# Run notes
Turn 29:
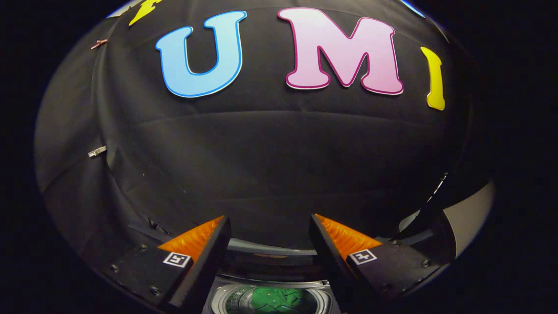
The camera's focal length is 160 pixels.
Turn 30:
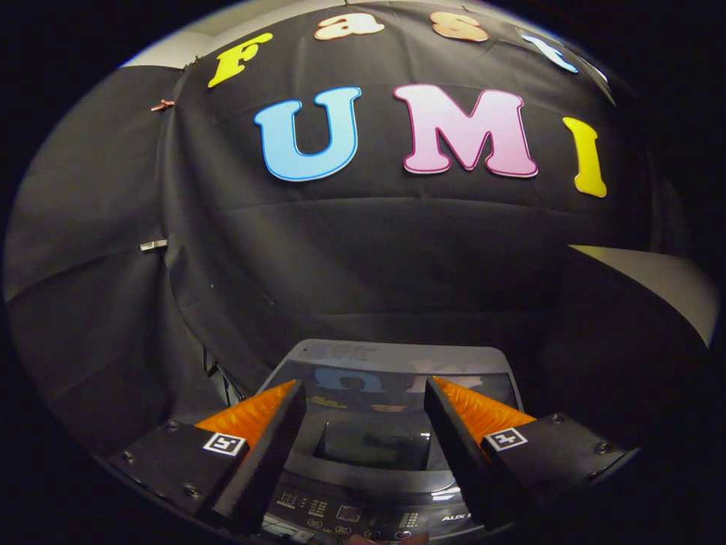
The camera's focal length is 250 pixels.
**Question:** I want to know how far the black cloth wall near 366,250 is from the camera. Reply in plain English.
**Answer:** 43 centimetres.

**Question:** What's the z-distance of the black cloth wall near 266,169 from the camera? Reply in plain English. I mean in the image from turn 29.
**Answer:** It's roughly 49 centimetres from the lens.

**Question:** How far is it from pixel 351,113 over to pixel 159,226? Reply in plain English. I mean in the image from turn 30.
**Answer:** About 56 centimetres apart.

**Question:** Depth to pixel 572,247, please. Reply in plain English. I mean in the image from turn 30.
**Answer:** 35 centimetres from the camera.

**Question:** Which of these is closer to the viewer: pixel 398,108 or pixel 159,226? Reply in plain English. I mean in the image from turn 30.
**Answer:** Closer: pixel 398,108

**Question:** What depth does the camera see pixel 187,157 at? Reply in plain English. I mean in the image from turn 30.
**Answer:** The depth is 42 centimetres.

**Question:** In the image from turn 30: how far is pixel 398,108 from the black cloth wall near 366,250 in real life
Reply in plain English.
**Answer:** Close to 30 centimetres.

